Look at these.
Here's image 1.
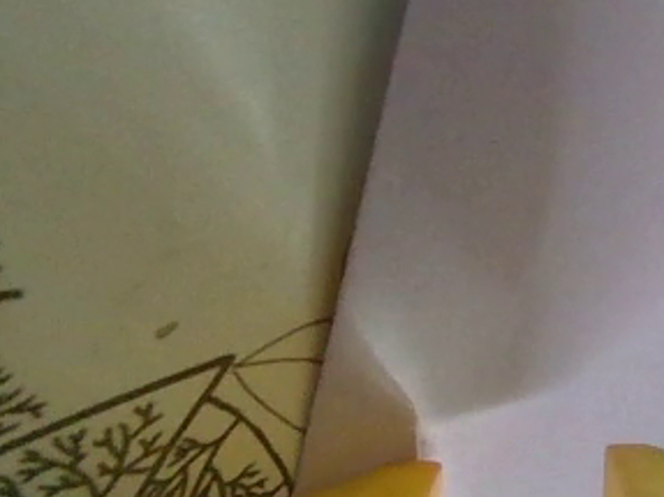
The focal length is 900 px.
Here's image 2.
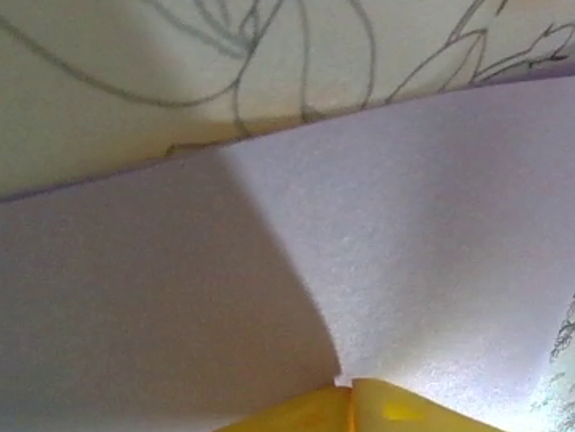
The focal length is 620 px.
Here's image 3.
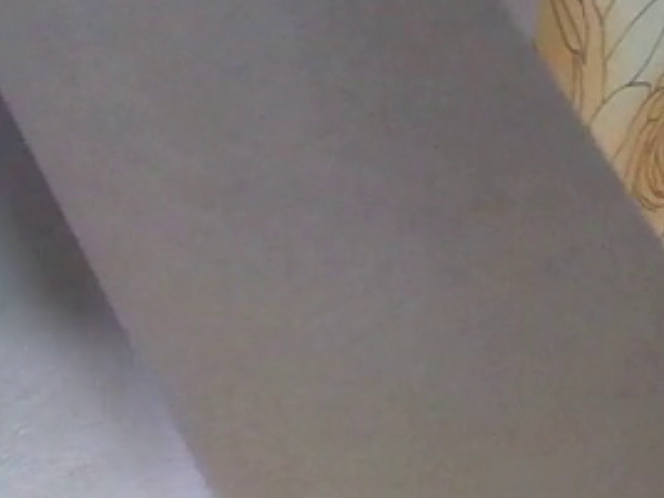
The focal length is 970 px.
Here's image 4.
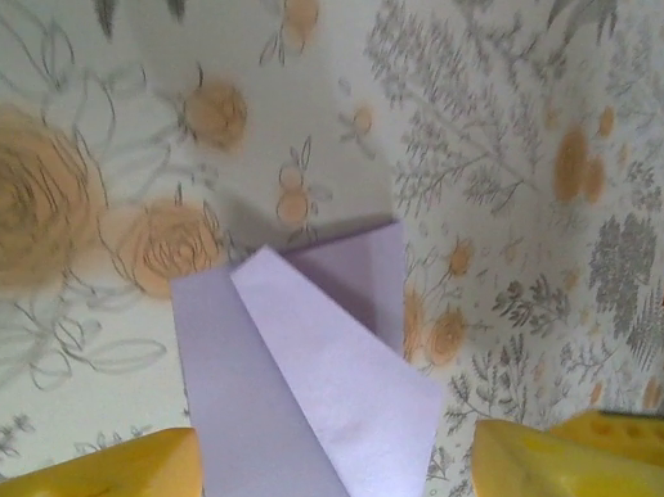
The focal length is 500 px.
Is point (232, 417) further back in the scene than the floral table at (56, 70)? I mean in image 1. yep
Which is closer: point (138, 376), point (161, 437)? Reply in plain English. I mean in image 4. Of point (138, 376) and point (161, 437), nearest the camera position is point (161, 437).
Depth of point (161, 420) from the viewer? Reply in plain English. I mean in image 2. From the lens, point (161, 420) is about 7.7 cm away.
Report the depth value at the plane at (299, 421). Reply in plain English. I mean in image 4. In camera coordinates, the plane at (299, 421) has a depth of 17.2 cm.
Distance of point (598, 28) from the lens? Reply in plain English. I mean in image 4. The depth at point (598, 28) is 29.9 cm.
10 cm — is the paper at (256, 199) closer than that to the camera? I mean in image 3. yep
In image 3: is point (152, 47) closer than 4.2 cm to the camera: nope
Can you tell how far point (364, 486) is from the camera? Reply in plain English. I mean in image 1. Seen from the camera, point (364, 486) lies at a depth of 8.5 cm.
